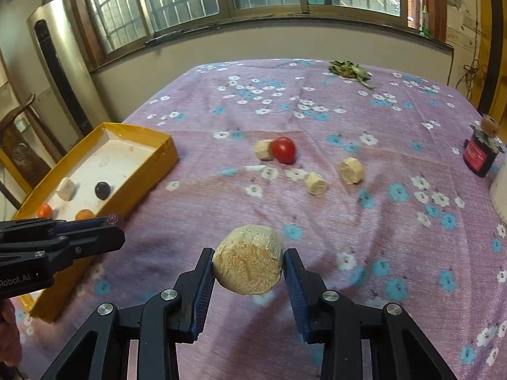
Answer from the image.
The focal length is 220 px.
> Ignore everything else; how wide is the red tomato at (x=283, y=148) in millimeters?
28
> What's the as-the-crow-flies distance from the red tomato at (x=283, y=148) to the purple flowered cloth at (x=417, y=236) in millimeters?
177
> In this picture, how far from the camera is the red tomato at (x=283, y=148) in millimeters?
243
